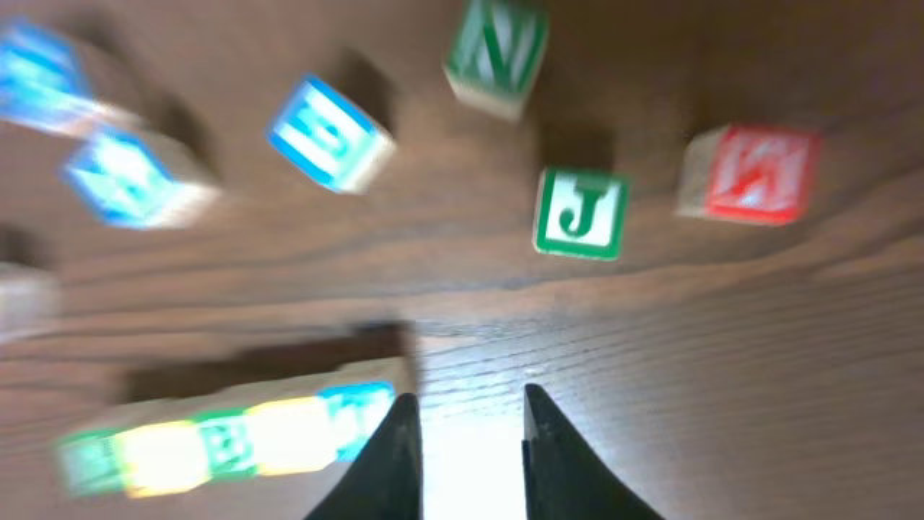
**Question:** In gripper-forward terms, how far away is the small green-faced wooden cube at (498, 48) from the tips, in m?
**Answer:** 0.102

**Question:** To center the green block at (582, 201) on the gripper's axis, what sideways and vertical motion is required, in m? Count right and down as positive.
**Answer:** [0.043, -0.021]

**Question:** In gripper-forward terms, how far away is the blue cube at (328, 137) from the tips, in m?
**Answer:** 0.100

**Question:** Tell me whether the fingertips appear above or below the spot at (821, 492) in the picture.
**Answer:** above

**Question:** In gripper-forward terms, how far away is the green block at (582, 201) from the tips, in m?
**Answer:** 0.084

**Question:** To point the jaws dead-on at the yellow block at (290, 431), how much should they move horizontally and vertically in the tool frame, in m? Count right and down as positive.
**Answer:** [-0.067, 0.069]

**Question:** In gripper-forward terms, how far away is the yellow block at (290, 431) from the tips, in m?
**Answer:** 0.068

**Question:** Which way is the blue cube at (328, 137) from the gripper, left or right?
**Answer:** left

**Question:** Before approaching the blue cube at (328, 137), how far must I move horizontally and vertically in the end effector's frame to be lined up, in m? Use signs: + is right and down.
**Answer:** [-0.047, -0.040]

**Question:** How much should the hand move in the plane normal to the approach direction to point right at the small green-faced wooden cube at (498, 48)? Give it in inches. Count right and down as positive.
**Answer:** [0.5, -2.8]

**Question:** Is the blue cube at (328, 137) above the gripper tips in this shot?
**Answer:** yes

